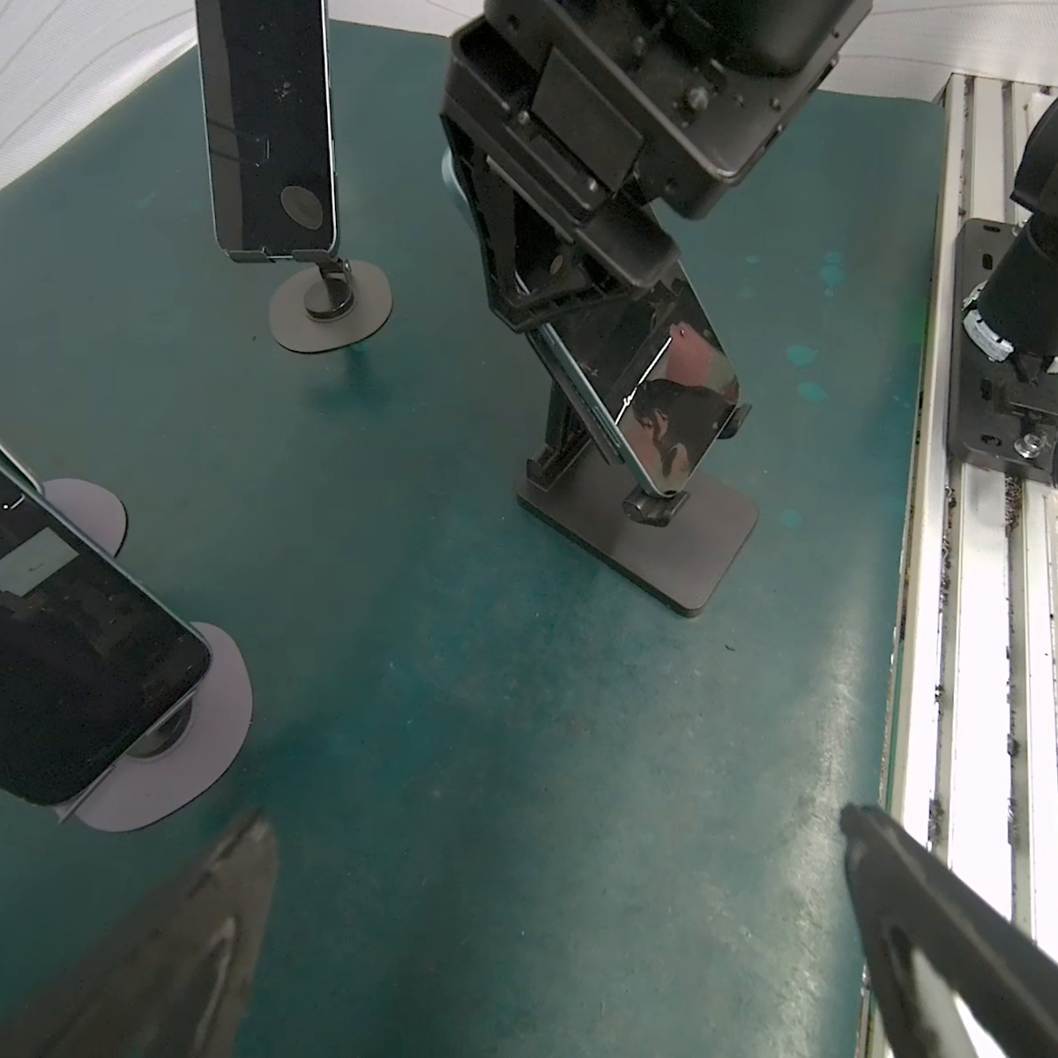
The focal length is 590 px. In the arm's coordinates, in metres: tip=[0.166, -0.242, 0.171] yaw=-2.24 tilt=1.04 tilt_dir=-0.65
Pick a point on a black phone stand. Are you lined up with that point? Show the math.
Black phone stand: pixel (675, 549)
Going straight down, the gripper lands at: (573, 886)
Gap right in the picture ≈ 0.054 m
Gap up in the picture ≈ 0.135 m
Picture right, in the arm's axes = (cos(yaw), sin(yaw)) = (cos(-2.24), sin(-2.24)) = (-0.620, -0.784)
Picture up, in the arm's axes = (-sin(yaw), cos(yaw)) = (0.784, -0.620)
Move = gap right * picture right + gap up * picture up = 0.054 * (-0.620, -0.784) + 0.135 * (0.784, -0.620) = (0.072, -0.126) m
Target = tip + move = (0.166, -0.242) + (0.072, -0.126) = (0.238, -0.368) m
Distance to move = sqrt(0.072^2 + (-0.126)^2) = 0.145 m
Lined up (within 0.02 m)? 0.145 >= 0.02, so no
